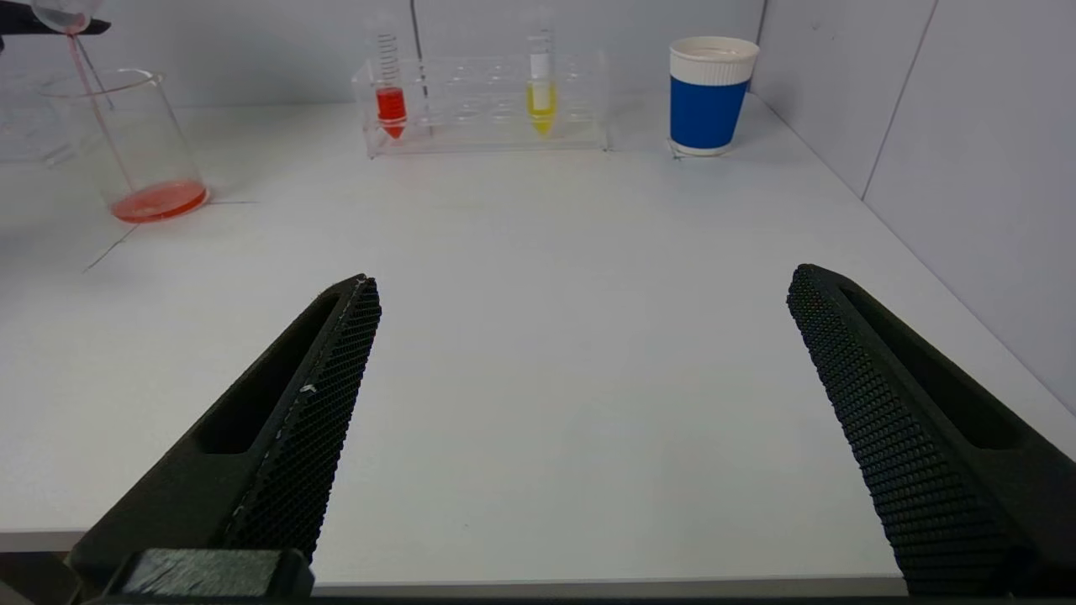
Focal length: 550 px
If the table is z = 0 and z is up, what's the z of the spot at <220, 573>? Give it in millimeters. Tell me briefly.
Its height is 158mm.
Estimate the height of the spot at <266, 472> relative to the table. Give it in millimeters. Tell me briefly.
It's 154mm up.
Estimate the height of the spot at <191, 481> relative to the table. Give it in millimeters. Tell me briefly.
Its height is 156mm.
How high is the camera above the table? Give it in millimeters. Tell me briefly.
The camera is at 217mm.
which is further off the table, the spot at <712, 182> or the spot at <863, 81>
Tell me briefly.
It's the spot at <863, 81>.
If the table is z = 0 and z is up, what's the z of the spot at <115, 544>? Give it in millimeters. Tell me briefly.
It's 157mm up.
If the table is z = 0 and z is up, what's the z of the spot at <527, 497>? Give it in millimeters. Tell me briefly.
It's 0mm up.
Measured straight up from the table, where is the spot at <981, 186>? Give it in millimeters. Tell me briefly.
Its height is 64mm.
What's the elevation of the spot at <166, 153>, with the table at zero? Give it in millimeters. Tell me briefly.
Its height is 48mm.
